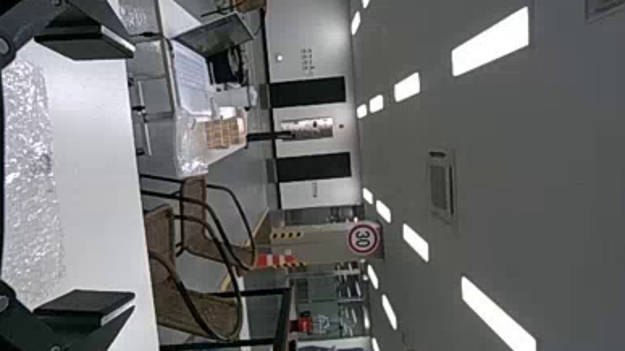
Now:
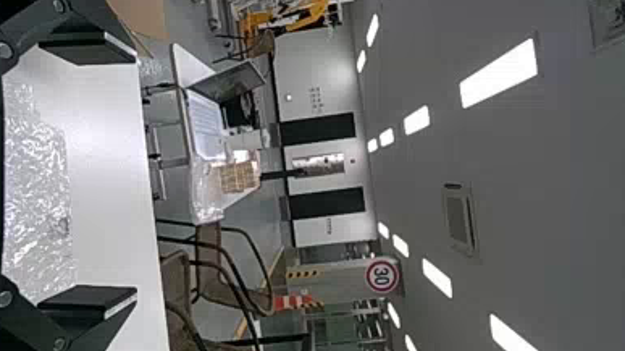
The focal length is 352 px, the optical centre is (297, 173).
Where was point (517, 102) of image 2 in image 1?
[506, 73]
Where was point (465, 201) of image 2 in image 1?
[448, 169]
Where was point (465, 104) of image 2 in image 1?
[456, 72]
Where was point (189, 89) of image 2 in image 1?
[174, 40]
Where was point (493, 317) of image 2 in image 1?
[464, 280]
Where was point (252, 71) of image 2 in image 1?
[240, 26]
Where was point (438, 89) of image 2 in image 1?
[430, 56]
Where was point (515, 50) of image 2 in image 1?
[510, 18]
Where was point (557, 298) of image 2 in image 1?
[525, 263]
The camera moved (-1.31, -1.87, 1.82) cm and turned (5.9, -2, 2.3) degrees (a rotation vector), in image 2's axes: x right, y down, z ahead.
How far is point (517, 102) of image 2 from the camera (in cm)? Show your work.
Same point in image 1: (506, 73)
Lens distortion: small
Corrected for the turn = (506, 73) rotated by (-5.9, 2, -2.3) degrees = (514, 101)
Parallax in x = 514 − 517 = -3 px, too small to triangulate
Depth by eye ≈ 272.0 cm
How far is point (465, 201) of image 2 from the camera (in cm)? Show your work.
Same point in image 1: (448, 169)
Lens distortion: small
Corrected for the turn = (448, 169) rotated by (-5.9, 2, -2.3) degrees = (464, 199)
Parallax in y = 199 − 201 = -2 px, too small to triangulate
Depth by eye ≈ 387.9 cm
